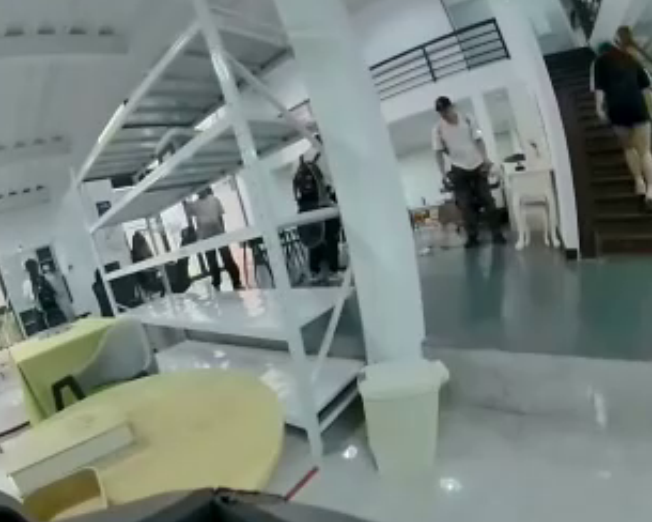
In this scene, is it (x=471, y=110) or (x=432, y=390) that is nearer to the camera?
(x=432, y=390)

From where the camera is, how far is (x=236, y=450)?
40.9 cm

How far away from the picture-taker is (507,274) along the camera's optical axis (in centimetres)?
269.9

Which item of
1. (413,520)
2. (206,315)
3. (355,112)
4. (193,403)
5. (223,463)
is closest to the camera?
(223,463)

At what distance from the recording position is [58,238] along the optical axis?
4.10 metres

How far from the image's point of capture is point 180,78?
147.3 cm

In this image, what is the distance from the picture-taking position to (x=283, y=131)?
1611mm

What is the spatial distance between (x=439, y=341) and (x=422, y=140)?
7465mm

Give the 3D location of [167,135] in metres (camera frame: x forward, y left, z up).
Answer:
(1.680, 0.842, 0.749)

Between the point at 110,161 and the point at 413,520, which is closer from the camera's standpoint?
the point at 413,520

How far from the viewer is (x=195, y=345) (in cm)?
275.5

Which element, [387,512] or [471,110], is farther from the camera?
[471,110]

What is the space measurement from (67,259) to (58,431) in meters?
5.19

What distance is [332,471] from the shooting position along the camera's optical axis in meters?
1.24

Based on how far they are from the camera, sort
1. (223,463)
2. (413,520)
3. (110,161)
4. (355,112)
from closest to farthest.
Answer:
(223,463) < (413,520) < (355,112) < (110,161)

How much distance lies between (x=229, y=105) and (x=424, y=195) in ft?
25.27

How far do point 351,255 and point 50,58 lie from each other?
2.54 m

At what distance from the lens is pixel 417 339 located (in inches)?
66.24

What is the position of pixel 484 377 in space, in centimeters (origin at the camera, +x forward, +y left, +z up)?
(153.1, -78.5, -51.9)

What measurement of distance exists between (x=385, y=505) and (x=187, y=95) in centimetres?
220.6

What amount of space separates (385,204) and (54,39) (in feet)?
8.44

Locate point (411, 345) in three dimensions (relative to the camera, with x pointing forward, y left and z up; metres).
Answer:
(1.647, -0.438, -0.405)

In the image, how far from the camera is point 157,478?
0.34 meters
